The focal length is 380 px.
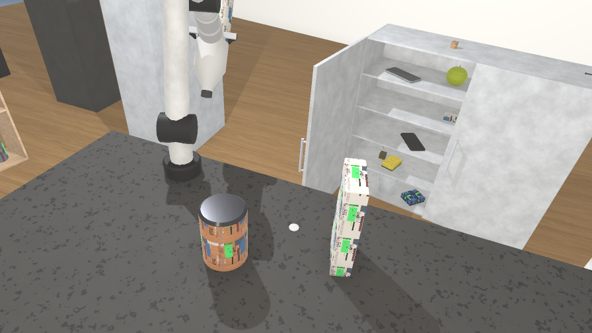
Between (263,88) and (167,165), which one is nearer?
(167,165)

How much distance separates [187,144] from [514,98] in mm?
1168

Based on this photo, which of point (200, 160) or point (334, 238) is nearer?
point (334, 238)

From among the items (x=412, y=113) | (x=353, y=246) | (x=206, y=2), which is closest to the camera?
(x=353, y=246)

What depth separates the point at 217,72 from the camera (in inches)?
40.23

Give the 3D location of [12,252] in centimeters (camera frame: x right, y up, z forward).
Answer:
(-46.1, -14.0, 61.1)

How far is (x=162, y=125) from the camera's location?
0.721 m

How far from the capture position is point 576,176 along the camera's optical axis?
2171 mm

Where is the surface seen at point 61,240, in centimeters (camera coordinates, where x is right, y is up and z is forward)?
(-40.0, -12.5, 63.9)

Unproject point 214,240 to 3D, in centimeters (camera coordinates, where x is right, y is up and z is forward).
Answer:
(-12.2, -11.0, 56.2)

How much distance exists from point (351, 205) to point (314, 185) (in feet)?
3.504

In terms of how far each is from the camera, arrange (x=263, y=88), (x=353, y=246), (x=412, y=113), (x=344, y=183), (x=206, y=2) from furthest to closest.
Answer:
(x=263, y=88) > (x=412, y=113) > (x=206, y=2) > (x=353, y=246) > (x=344, y=183)

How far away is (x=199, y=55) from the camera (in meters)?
1.009

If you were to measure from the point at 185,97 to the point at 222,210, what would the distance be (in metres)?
0.274

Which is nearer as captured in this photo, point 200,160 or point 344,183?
point 344,183

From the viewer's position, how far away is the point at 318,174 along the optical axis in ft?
5.229

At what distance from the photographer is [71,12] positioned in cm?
203.4

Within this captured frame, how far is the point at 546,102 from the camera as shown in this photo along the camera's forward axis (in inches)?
50.82

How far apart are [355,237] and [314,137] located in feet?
2.861

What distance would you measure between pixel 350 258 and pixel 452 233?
0.250 meters

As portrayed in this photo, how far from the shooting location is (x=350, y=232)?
557 millimetres

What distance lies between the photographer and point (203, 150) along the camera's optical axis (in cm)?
212.6

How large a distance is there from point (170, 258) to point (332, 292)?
10.71 inches
